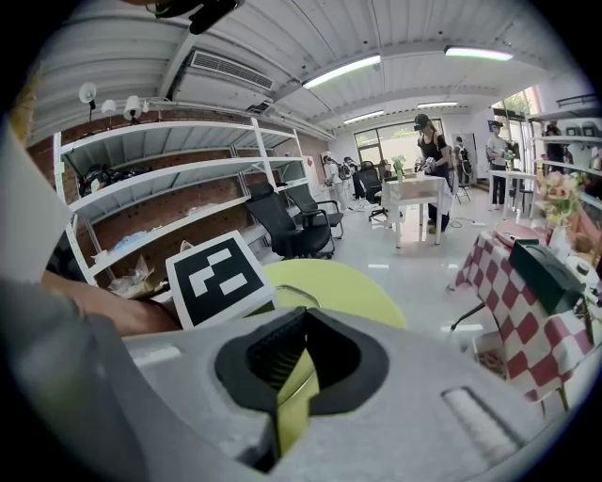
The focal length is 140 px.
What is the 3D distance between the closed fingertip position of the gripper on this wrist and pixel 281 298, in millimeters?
279

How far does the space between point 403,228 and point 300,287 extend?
2282mm

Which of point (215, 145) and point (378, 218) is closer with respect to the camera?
point (215, 145)

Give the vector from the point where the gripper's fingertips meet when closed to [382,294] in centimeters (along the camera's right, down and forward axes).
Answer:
(18.0, 7.7, 17.6)

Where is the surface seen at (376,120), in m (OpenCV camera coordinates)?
(2.477, -3.940, 3.799)

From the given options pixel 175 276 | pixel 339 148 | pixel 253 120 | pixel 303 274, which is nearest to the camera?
pixel 175 276

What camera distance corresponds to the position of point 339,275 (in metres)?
0.387

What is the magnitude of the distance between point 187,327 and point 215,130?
6.261ft

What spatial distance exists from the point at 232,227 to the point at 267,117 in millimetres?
2238

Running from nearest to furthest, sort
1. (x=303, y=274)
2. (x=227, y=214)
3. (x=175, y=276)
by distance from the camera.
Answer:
(x=175, y=276)
(x=303, y=274)
(x=227, y=214)

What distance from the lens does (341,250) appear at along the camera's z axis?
1.957 meters

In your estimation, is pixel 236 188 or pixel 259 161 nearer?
pixel 259 161

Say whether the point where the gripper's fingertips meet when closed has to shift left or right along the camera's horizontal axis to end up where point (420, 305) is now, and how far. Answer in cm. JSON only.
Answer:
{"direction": "right", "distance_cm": 90.7}

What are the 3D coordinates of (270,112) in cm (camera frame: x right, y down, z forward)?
(-67.0, -243.0, 225.6)

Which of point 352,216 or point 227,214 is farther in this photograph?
point 352,216

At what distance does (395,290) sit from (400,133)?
213.44 inches

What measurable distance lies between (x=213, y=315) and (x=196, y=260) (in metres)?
0.045

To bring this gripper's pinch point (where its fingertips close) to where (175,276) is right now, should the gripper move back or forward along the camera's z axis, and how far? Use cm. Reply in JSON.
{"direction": "back", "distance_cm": 2.7}

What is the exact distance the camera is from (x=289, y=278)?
0.435 m

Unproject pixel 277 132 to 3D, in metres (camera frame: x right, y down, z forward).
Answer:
(-0.416, -1.570, 1.869)

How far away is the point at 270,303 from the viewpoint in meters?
0.092

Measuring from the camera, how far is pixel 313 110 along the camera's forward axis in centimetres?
313.8

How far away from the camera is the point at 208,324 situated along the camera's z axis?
6.7 centimetres

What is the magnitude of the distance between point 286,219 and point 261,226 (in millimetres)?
478

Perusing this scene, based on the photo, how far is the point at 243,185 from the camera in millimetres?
2076

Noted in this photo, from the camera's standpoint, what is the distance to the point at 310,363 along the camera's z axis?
0.187 metres

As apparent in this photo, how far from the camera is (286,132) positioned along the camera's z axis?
311.6cm
